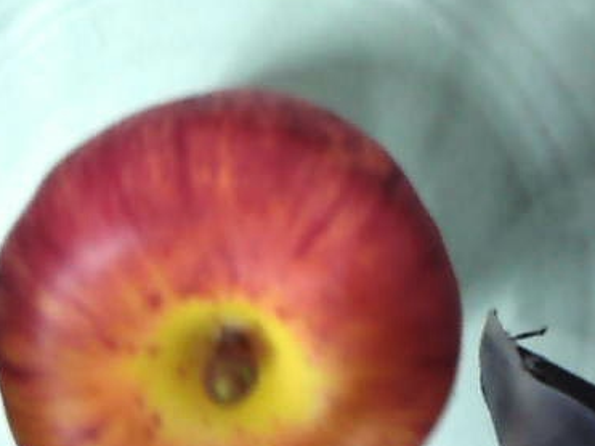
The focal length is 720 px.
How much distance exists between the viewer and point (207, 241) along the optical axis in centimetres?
8.8

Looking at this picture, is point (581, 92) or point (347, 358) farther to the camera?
point (581, 92)

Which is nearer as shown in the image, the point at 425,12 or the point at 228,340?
the point at 228,340

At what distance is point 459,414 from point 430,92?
6.7 cm

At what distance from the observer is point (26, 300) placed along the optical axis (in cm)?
9.1

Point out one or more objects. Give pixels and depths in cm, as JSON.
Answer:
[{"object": "apple", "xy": [220, 358], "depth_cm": 9.4}]

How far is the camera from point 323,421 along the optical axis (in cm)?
9.4

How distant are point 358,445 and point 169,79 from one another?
0.089 meters

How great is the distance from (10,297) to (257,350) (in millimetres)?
33

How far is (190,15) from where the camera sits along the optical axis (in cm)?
15.0

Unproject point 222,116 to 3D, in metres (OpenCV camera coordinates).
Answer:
(-0.010, -0.014, 0.091)

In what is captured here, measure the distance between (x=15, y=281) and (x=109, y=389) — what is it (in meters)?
0.019

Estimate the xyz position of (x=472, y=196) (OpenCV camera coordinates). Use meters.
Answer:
(0.035, -0.005, 0.150)

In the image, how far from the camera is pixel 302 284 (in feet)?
0.292

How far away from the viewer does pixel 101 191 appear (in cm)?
8.9

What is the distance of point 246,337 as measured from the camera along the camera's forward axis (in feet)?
0.306

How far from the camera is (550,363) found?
0.123 meters
